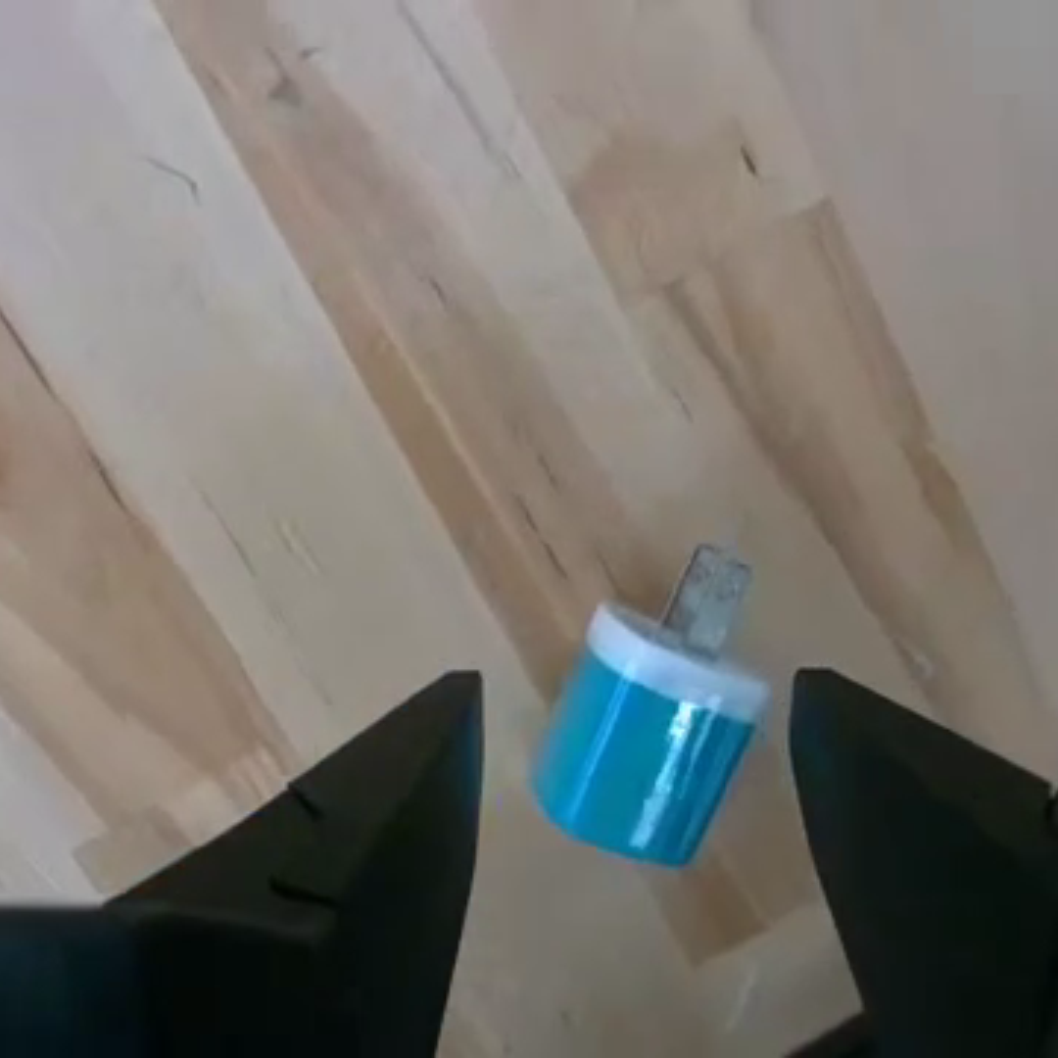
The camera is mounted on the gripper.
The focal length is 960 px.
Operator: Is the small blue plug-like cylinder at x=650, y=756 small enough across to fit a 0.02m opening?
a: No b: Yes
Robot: a
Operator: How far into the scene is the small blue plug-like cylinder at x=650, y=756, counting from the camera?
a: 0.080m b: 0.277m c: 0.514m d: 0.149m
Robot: d
